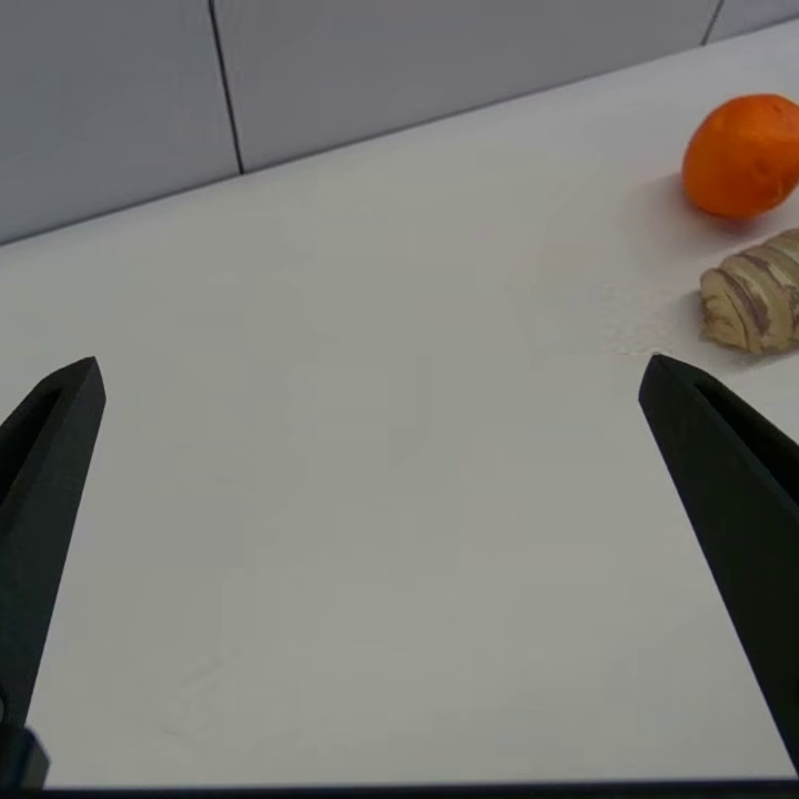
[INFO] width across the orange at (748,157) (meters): 0.071
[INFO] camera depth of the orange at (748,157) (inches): 17.6
